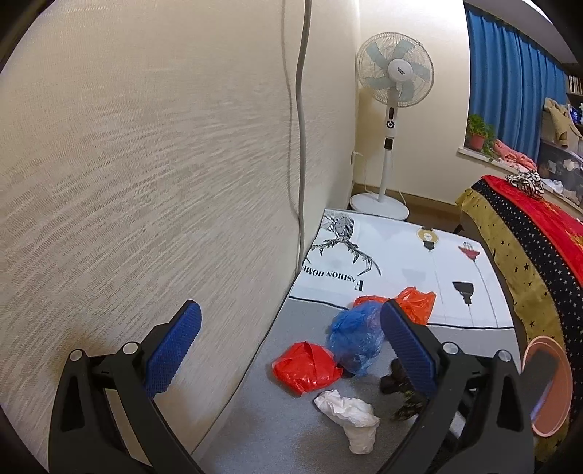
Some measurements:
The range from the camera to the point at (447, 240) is 492 mm.
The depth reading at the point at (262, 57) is 156 mm.
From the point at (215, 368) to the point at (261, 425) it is 98 mm.
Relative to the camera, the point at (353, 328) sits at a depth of 274 mm.
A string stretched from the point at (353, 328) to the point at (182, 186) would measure 261 mm.
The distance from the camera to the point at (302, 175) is 288 mm.
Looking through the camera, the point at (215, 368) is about 186 mm away.
